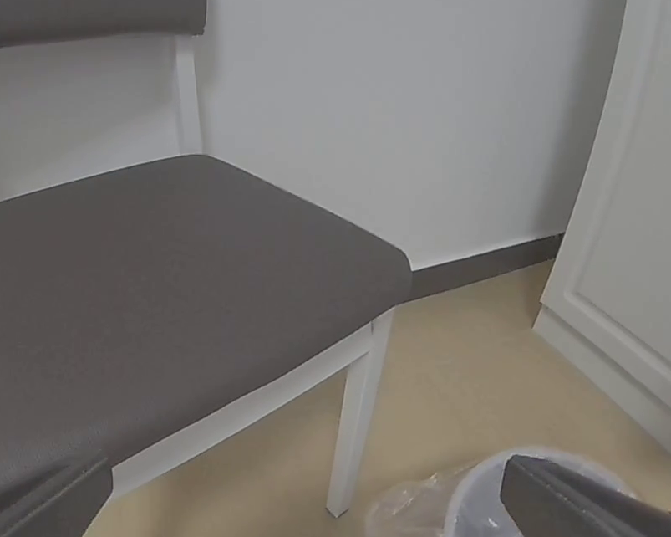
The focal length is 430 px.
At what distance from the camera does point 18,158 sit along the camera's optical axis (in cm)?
48.9

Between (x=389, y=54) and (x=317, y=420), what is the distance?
642 millimetres

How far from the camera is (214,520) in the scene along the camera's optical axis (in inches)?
21.93

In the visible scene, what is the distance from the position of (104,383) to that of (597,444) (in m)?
0.841

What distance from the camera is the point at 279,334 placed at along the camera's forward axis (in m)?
0.274

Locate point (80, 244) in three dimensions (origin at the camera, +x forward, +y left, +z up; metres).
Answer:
(0.335, 0.219, 0.019)

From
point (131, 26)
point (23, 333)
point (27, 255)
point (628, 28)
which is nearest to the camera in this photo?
point (23, 333)

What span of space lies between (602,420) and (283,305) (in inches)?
31.12

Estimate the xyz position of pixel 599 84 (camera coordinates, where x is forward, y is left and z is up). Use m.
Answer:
(0.983, -0.697, 0.469)

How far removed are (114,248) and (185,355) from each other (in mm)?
148

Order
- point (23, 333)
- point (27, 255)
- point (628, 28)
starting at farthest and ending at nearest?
point (628, 28) > point (27, 255) > point (23, 333)

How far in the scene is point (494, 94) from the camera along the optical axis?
83.8 cm

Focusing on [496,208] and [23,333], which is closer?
[23,333]

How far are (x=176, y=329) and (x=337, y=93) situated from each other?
0.542 metres

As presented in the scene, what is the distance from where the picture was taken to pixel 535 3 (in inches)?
30.00

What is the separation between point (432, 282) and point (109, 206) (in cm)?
80.3

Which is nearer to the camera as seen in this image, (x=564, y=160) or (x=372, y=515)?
(x=372, y=515)

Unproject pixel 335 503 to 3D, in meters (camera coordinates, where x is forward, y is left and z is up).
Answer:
(0.566, -0.004, -0.329)

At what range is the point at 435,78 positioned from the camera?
29.58 inches

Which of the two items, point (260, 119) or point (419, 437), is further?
point (419, 437)

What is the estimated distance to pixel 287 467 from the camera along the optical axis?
650 mm

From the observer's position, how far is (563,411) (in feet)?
2.570

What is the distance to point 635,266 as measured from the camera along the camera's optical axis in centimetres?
71.0
